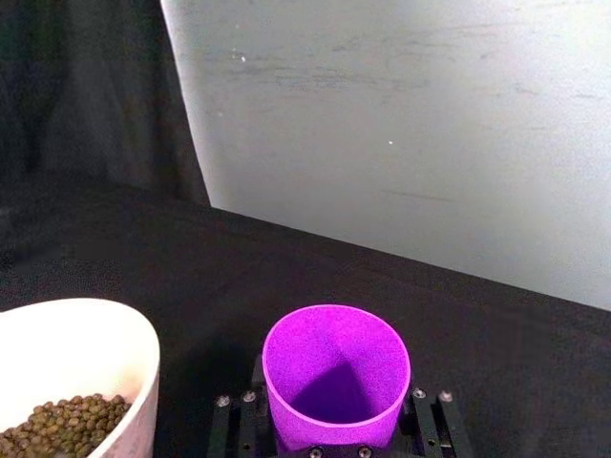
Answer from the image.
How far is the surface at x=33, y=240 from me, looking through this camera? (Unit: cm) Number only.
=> 46.5
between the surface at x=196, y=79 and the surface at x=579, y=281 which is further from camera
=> surface at x=196, y=79
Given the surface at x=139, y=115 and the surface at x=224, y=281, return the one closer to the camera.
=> surface at x=224, y=281
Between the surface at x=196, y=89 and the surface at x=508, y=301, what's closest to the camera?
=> surface at x=508, y=301
